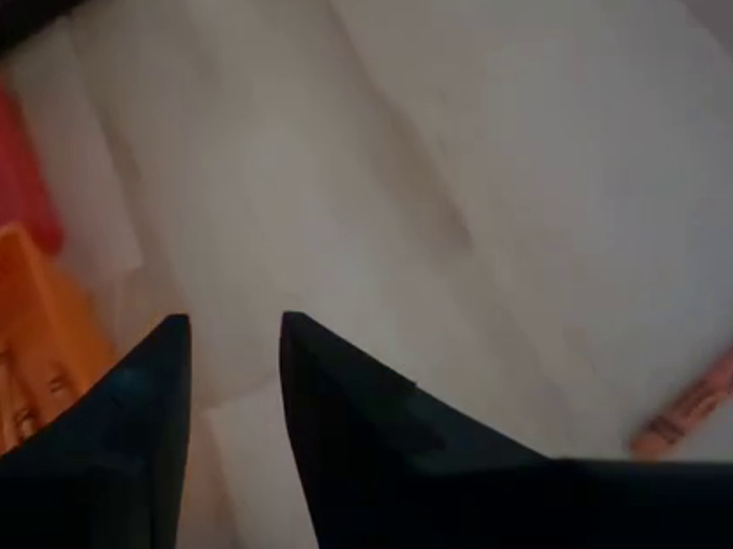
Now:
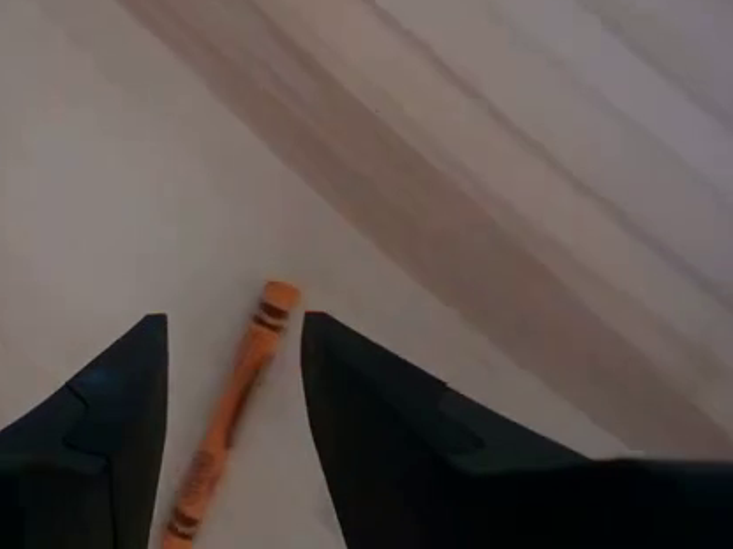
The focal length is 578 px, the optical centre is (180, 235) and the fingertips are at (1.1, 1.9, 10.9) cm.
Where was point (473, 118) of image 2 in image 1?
out of view
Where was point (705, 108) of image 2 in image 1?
out of view
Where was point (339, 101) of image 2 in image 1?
out of view
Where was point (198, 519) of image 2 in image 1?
[686, 429]
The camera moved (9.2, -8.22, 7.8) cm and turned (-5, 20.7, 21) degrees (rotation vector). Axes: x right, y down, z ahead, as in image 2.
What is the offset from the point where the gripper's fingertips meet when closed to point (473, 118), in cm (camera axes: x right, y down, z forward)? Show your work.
Same point in image 1: out of view, so can't triangulate
Depth ≈ 16.4 cm
Right of the camera = (x − centre x) × depth / focal length = (473 − 180) × 16.4 / 578 = 8.3 cm
Down from the camera = (y − centre y) × depth / focal length = (118 − 235) × 16.4 / 578 = -3.3 cm
From the fingertips = (right, down, depth) − fingertips = (8.3, -3.3, 16.4) − (1.1, 1.9, 10.9) = (7.2, -5.2, 5.5) cm
Is that point where the fingertips would close? no
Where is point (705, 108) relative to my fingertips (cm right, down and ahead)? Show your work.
Same point in image 1: out of view, so can't triangulate
Depth ≈ 15.6 cm
Right of the camera ≈ 14.4 cm
Down from the camera ≈ -3.5 cm
From the fingertips = (right, down, depth) − fingertips = (14.4, -3.5, 15.6) − (1.1, 1.9, 10.9) = (13.3, -5.4, 4.7) cm
Is that point where the fingertips would close? no
